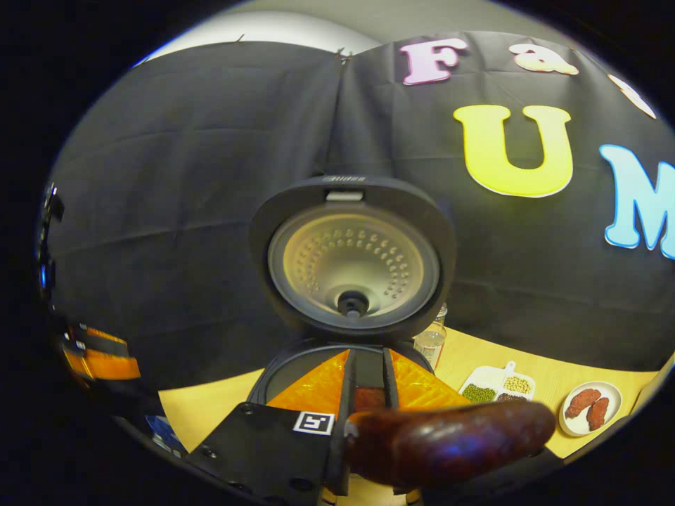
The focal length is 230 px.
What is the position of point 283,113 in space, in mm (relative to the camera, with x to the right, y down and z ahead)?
(-221, -584, 673)

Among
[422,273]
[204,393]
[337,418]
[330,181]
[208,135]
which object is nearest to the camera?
[337,418]

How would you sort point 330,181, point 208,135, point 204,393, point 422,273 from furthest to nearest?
1. point 208,135
2. point 204,393
3. point 422,273
4. point 330,181

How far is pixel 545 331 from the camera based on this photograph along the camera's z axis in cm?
38.1

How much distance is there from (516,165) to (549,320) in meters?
0.488

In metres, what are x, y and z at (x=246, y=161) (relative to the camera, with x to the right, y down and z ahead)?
(-0.311, -0.339, 0.652)

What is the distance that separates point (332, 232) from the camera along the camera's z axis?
0.224 metres

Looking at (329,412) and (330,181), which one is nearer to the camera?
(329,412)

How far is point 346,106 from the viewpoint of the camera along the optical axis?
2.490ft

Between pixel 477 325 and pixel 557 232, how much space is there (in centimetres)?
39.2

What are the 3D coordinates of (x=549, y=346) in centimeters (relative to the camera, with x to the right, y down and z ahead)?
(58.2, 29.9, 36.5)

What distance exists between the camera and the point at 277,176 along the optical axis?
0.727 metres

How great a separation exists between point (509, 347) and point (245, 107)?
4.076ft

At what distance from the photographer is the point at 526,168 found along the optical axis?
0.383 meters

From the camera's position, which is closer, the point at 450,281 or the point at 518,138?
the point at 450,281

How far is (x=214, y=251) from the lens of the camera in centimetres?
65.0

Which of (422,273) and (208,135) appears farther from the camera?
(208,135)

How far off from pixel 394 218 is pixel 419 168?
0.547m

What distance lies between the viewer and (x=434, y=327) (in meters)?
0.382

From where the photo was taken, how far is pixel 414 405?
0.077m

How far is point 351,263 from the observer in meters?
0.252

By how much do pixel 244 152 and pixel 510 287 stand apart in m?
0.932

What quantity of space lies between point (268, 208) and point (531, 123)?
2.196 ft
